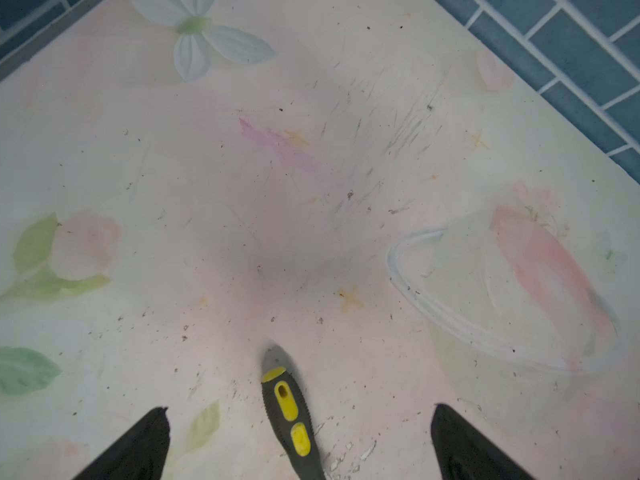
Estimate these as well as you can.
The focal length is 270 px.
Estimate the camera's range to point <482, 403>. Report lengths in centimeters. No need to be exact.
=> 23 centimeters
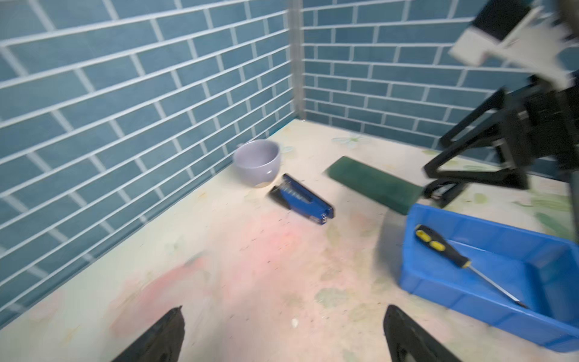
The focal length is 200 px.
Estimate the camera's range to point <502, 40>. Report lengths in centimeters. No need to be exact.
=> 17 centimeters
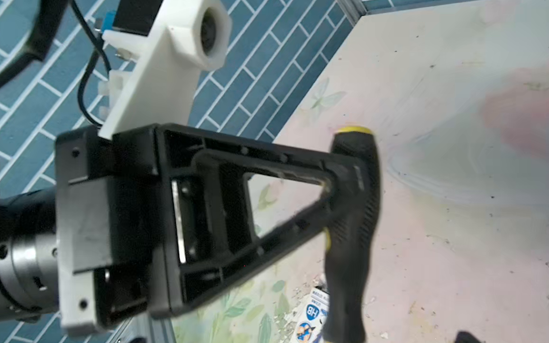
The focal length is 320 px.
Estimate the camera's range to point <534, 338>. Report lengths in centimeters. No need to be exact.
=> 24 centimeters
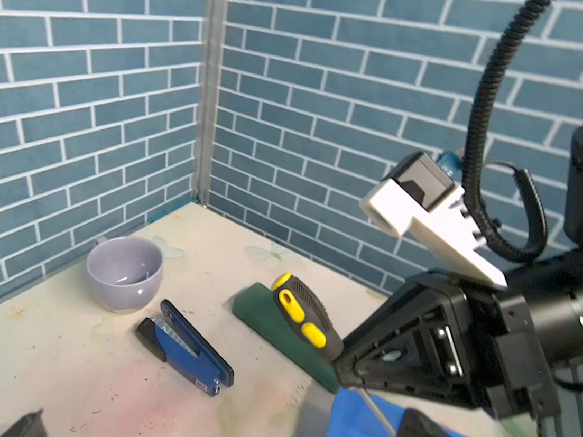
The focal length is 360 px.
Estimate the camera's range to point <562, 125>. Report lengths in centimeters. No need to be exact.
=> 58 centimeters
